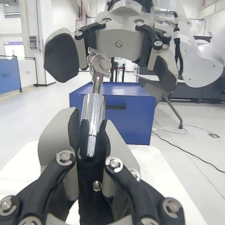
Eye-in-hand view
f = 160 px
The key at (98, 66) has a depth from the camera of 5.8 inches.
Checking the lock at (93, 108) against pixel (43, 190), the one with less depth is pixel (43, 190).
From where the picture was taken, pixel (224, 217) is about 42.9 inches away.
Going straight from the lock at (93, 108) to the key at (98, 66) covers 1.8 inches.
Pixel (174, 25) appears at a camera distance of 9.2 inches.
